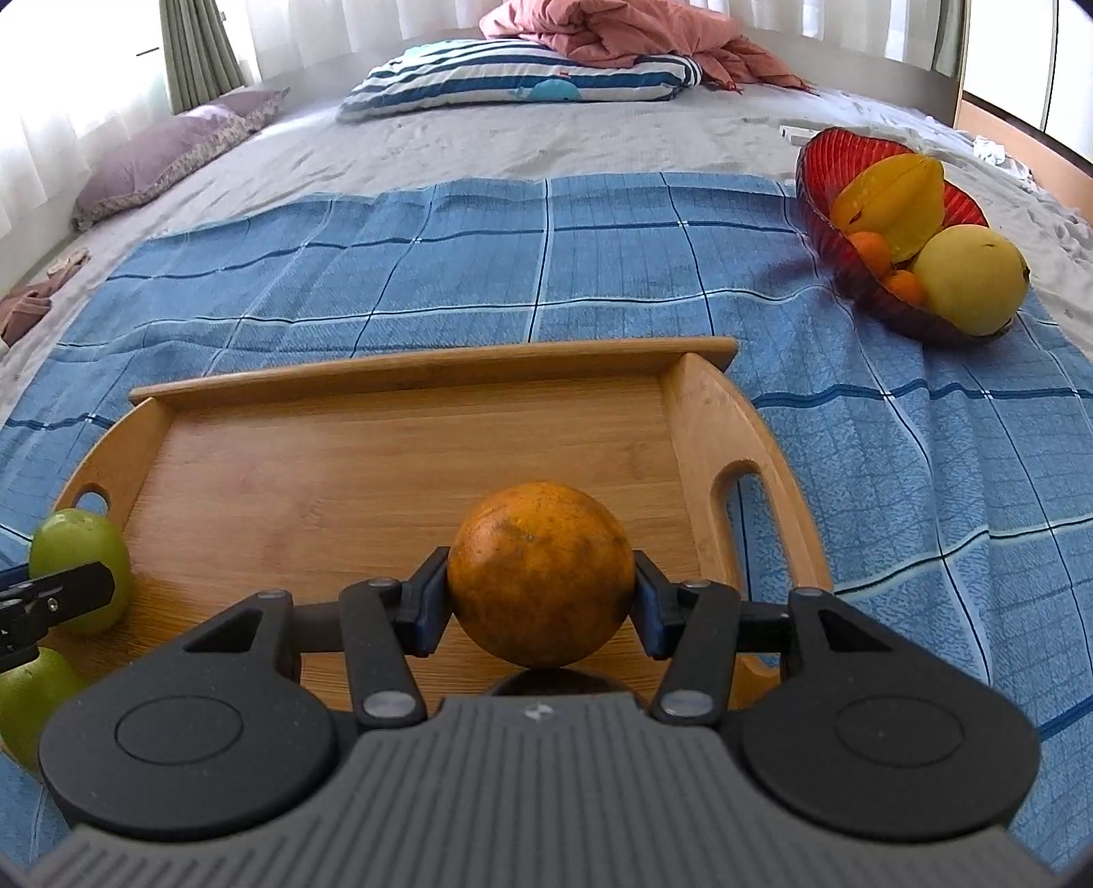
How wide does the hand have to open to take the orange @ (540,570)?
44 millimeters
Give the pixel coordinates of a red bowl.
(816,182)
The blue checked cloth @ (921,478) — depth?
193 millimeters
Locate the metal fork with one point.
not found
